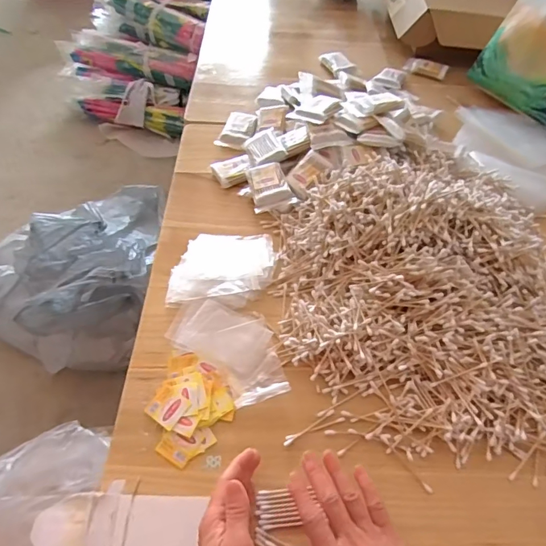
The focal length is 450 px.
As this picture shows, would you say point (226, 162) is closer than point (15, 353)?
Yes

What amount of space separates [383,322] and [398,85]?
1.819ft

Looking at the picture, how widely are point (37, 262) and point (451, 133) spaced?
0.902 meters

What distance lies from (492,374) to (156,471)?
378mm

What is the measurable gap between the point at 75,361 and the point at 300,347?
68.7 cm

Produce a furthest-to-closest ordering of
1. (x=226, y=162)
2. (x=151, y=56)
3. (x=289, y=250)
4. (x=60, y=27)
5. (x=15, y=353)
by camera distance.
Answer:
(x=60, y=27) → (x=151, y=56) → (x=15, y=353) → (x=226, y=162) → (x=289, y=250)

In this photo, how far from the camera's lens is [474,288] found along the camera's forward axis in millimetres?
538

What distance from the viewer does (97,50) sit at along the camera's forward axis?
5.280 feet

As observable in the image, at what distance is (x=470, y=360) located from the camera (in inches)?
20.47

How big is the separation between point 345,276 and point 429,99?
53.0cm

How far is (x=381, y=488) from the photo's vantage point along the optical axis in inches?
18.13

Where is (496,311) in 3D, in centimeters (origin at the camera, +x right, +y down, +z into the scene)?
(26.3, 4.6, 53.3)

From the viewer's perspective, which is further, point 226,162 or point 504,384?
point 226,162

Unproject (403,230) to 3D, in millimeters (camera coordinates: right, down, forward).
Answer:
(165, -54, 573)

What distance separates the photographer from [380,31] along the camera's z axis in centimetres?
116.5

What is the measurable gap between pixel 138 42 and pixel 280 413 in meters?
1.497

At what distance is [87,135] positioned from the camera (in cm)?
156.4

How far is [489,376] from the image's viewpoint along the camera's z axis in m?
0.504

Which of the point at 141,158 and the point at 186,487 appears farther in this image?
the point at 141,158

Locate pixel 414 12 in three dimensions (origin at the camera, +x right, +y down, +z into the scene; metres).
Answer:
(0.296, -0.545, 0.948)

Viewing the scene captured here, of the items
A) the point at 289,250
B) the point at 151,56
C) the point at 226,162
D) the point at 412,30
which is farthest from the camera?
the point at 151,56

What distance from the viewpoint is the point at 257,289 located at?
58.2 centimetres

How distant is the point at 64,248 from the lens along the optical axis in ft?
3.399
